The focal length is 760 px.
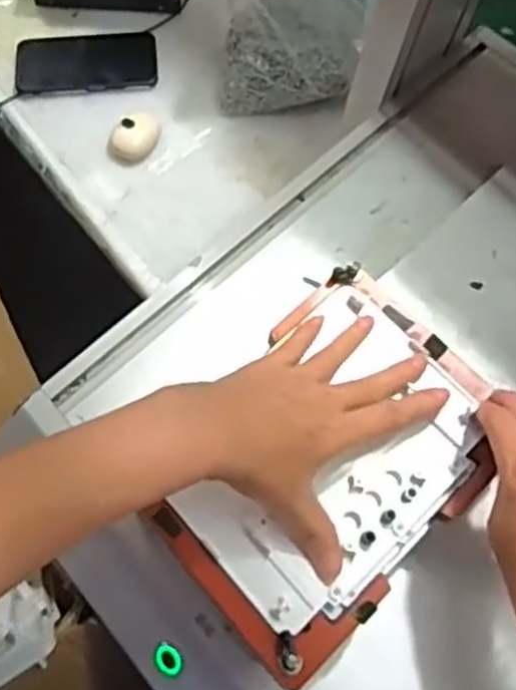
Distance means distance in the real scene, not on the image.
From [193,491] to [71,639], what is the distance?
7.39 inches

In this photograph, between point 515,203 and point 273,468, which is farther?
point 515,203

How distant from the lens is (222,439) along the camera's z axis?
0.40 m

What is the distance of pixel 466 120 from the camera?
25.74 inches

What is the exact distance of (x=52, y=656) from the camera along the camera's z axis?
57.7 centimetres

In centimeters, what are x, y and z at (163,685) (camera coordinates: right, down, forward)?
(-6.4, 21.9, 53.8)

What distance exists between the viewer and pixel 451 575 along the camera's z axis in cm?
55.4

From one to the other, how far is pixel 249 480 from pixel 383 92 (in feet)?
1.25

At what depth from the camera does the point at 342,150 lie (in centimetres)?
65.1

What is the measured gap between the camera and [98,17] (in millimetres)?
852

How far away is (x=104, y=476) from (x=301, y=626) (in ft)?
0.55

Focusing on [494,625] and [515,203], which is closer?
[494,625]

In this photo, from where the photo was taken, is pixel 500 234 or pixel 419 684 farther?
pixel 500 234

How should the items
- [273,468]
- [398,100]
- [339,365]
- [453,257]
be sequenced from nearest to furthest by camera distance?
[273,468]
[339,365]
[453,257]
[398,100]

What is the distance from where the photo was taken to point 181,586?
0.53 metres

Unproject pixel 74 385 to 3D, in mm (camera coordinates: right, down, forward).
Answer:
(-137, 29, 570)

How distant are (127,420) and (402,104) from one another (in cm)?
41.6

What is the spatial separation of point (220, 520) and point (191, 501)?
2.0 cm

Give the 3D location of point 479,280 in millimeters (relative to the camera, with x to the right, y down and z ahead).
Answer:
(162, -50, 588)

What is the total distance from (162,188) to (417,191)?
28.6 centimetres

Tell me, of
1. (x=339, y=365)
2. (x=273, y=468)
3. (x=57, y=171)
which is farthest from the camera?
(x=57, y=171)

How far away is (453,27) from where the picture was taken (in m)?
0.65

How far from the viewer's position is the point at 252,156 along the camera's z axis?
81.8cm
